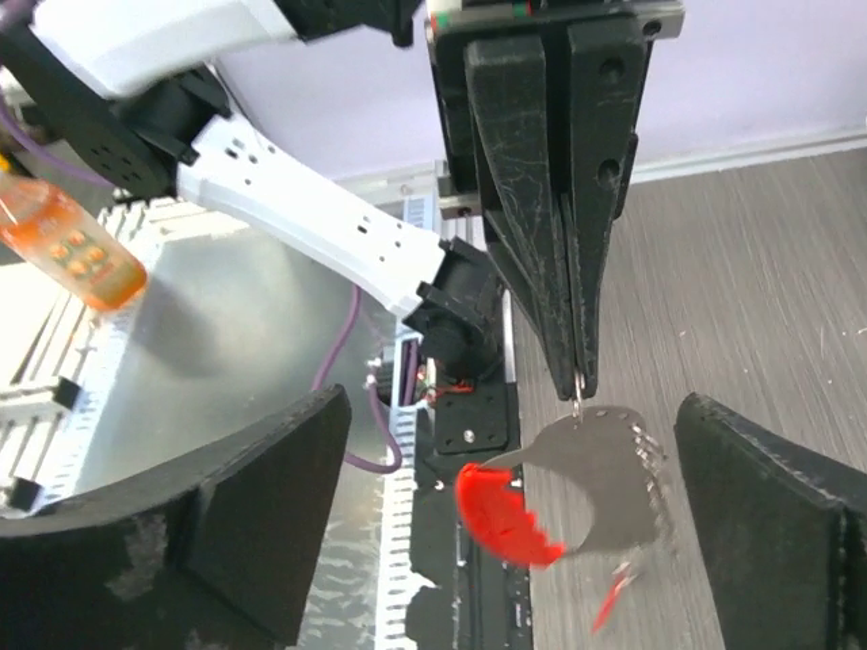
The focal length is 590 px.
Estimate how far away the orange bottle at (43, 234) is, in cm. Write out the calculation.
True span ≈ 8.1 cm
Edge pixels: (24, 259), (72, 199)
Apparent span = sqrt((72 - 24)^2 + (259 - 199)^2) = 77 px
Distance from the camera = focal length * true span / apparent span = 590 * 8.1 / 77 = 62.1 cm
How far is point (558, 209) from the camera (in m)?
0.196
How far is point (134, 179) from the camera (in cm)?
41.1
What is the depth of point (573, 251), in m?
0.199
